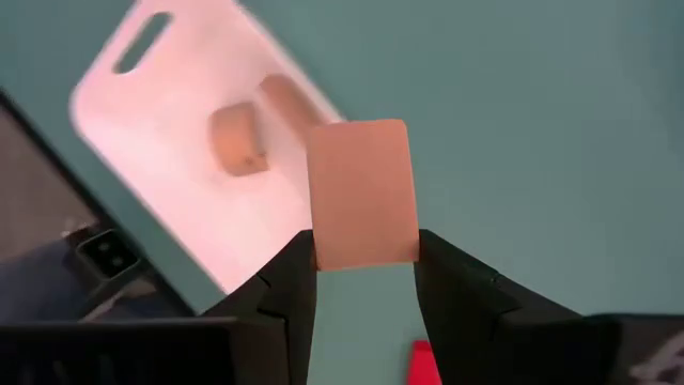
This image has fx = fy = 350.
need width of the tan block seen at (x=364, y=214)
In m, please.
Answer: around 0.029 m
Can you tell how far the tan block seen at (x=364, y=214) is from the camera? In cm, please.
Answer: around 9.8 cm
